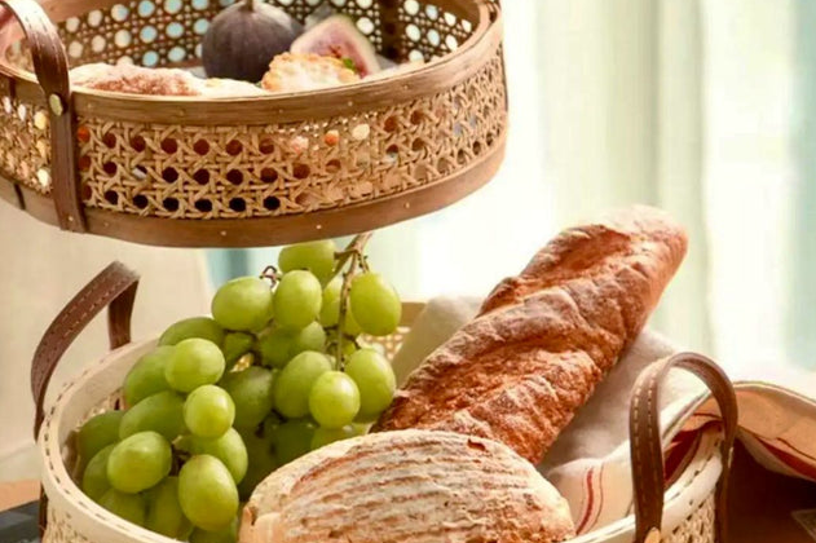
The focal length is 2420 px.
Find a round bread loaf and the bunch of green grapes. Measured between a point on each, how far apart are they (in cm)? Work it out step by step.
Round bread loaf: at (402, 503), depth ~ 100.6 cm
Bunch of green grapes: at (245, 393), depth ~ 114.7 cm
Gap across the image ~ 8.3 cm
Depth gap = 114.7 - 100.6 = 14.1 cm
Total distance = sqrt(gap across the image**2 + depth gap**2) = sqrt(8.3**2 + 14.1**2) = 16.4 cm
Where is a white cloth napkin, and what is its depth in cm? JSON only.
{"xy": [607, 422], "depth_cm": 116.6}
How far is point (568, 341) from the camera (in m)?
1.16
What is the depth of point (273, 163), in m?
1.01
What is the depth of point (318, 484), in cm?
102.1
